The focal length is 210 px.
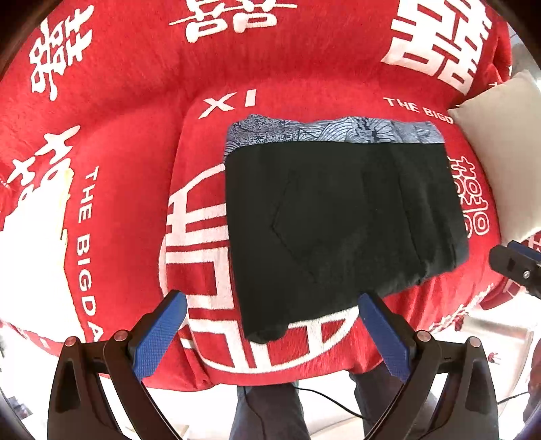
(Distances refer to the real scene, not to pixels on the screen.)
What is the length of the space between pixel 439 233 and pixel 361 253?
0.358 ft

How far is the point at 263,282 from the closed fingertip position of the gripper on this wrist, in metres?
0.042

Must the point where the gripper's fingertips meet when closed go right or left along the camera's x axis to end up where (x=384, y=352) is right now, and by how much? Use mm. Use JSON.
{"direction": "right", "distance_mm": 53}

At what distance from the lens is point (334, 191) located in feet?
0.616

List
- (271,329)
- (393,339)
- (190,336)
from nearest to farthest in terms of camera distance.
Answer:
(393,339) → (271,329) → (190,336)

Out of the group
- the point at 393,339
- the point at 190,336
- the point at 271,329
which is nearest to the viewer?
the point at 393,339

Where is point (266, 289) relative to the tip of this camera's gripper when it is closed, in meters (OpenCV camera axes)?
(-0.004, 0.013, 0.039)

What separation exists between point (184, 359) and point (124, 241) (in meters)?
0.194

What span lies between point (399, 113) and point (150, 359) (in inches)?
19.04

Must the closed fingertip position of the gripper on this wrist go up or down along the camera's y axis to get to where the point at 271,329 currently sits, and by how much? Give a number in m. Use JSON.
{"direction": "down", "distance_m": 0.048}

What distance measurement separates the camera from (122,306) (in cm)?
23.8

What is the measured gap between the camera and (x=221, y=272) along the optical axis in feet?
0.819

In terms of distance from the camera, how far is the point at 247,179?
186mm

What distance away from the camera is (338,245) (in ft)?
0.589

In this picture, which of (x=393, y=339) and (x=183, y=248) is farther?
(x=183, y=248)

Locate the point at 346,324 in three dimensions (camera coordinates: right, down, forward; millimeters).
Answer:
(94, 117, 239)

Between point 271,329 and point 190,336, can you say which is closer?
point 271,329

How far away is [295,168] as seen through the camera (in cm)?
18.8

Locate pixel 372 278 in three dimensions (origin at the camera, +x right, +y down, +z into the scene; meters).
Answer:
(0.093, 0.043, 0.177)

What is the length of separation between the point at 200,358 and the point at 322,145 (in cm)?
31.6

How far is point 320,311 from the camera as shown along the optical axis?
0.167 metres

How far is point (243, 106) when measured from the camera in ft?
1.010

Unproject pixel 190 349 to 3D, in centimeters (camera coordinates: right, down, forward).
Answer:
(-11.5, 16.6, 25.0)

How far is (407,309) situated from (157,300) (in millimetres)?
351

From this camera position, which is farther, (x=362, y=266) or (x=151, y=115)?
(x=151, y=115)

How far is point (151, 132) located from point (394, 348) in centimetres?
42.3

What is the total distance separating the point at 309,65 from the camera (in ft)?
0.952
